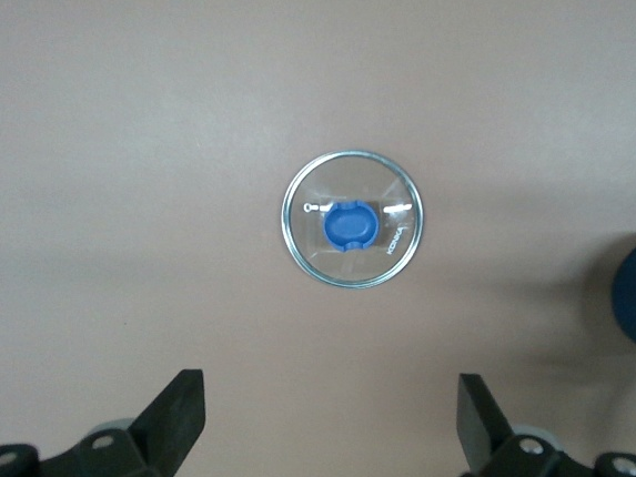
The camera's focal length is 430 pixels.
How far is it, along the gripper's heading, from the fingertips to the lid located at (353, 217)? 317 mm
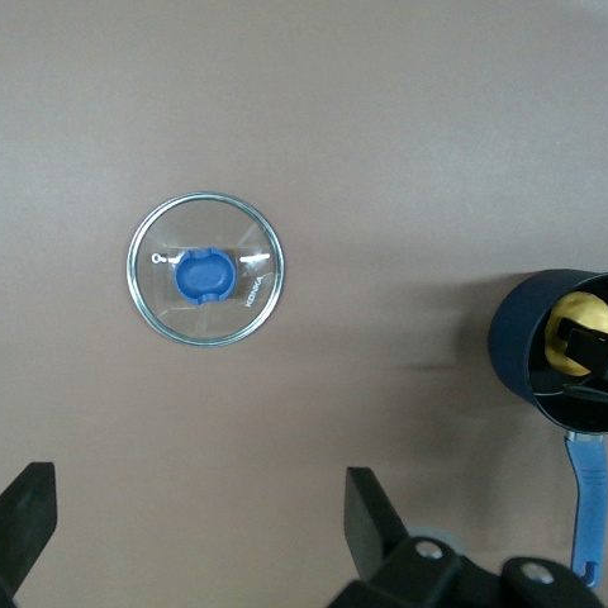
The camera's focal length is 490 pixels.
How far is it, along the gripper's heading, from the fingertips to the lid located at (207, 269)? 335 mm
